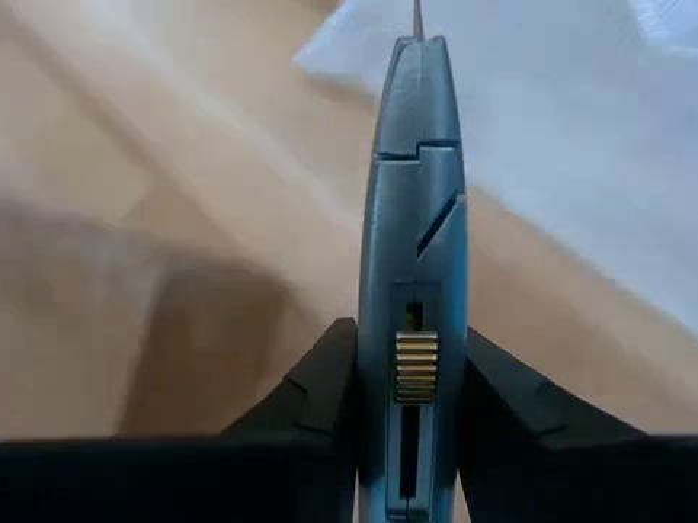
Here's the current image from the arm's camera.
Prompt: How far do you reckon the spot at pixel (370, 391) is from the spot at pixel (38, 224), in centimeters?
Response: The direct distance between the spot at pixel (370, 391) and the spot at pixel (38, 224) works out to 25.0 centimeters.

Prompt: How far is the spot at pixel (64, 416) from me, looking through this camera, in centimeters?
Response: The z-distance from the camera to the spot at pixel (64, 416) is 23.6 centimeters.

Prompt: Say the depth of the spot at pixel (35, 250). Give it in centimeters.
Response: Looking through the camera, the spot at pixel (35, 250) is about 25.4 centimeters away.

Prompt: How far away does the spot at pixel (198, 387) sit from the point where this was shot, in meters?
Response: The camera sees the spot at pixel (198, 387) at a depth of 0.222 meters.

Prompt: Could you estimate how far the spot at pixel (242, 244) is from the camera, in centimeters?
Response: In camera coordinates, the spot at pixel (242, 244) has a depth of 22.6 centimeters.

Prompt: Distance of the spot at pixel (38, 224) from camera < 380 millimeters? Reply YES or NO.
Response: YES

